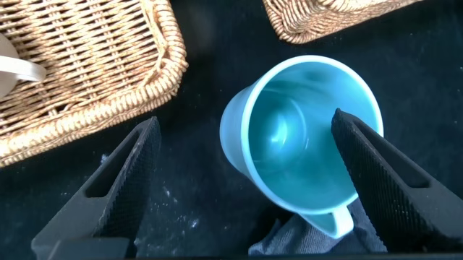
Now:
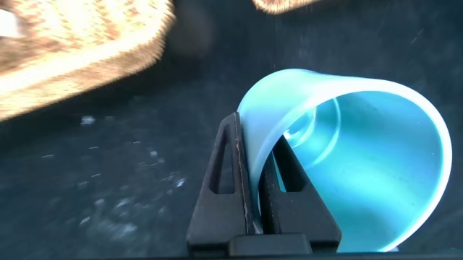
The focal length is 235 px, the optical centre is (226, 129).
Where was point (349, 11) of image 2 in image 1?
[384, 39]
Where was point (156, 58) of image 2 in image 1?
[171, 96]
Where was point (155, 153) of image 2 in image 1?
[169, 193]
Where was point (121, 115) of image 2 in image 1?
hidden
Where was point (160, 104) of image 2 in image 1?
[176, 142]
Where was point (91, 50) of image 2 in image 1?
[103, 103]
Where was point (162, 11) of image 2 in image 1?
[176, 60]
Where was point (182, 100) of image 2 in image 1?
[198, 138]
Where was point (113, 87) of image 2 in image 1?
[130, 125]
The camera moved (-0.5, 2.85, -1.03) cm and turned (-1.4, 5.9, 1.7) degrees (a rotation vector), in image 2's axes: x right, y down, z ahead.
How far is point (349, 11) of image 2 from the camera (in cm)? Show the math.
Match in image 1: (384, 39)
Lens distortion: small
Without the rotation = (384, 39) rotated by (1.4, -5.9, -1.7) degrees = (350, 34)
Disparity in y = 34 − 11 = 23 px
Pixels from centre = 34 − 129 = -95 px
Depth = (focal length × move down − pixels from centre × move ahead) ÷ disparity = (235 × 2.85 − (-95) × (-1.03)) ÷ 23 = (669.75 − 97.85) ÷ 23 = 571.9 ÷ 23 = 24.9 cm
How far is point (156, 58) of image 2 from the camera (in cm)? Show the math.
Match in image 1: (171, 96)
Lens distortion: small
Without the rotation = (171, 96) rotated by (1.4, -5.9, -1.7) degrees = (143, 91)
Disparity in y = 91 − 58 = 33 px
Pixels from centre = 91 − 129 = -38 px
Depth = (focal length × move down − pixels from centre × move ahead) ÷ disparity = (235 × 2.85 − (-38) × (-1.03)) ÷ 33 = (669.75 − 39.14) ÷ 33 = 630.61 ÷ 33 = 19.1 cm
